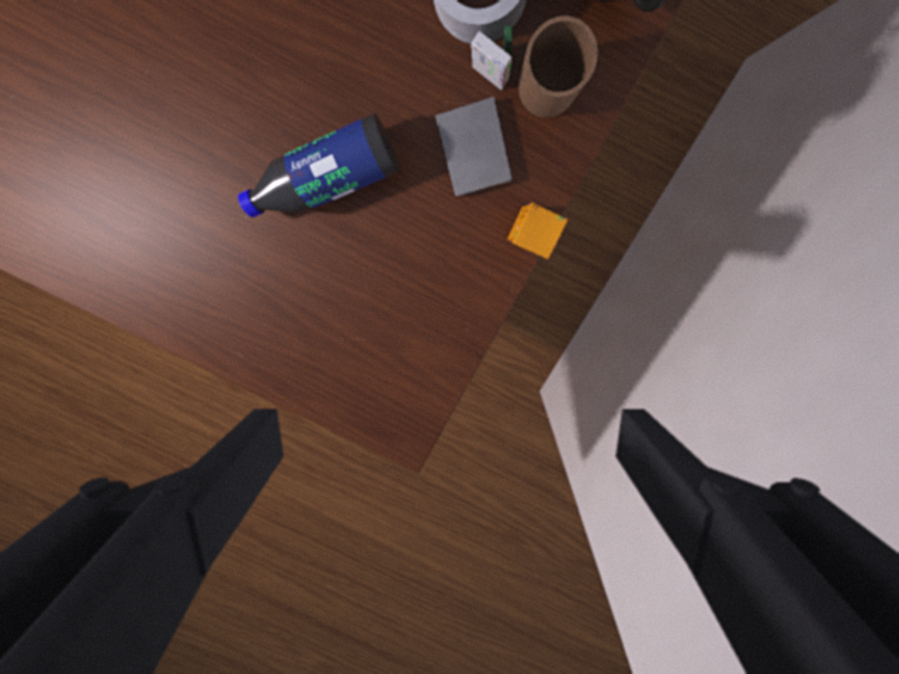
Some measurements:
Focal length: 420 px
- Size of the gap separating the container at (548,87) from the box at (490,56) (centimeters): 1.3
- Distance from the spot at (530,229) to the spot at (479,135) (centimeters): 14.9
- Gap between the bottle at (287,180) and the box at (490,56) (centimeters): 11.8
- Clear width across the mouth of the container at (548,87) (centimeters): 5.8
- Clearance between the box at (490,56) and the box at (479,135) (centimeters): 1.3
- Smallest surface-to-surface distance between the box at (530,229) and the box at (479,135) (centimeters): 3.3
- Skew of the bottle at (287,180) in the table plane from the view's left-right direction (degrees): 21
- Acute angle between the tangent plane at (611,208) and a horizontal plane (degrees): 0
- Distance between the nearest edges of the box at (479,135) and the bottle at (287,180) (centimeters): 5.6
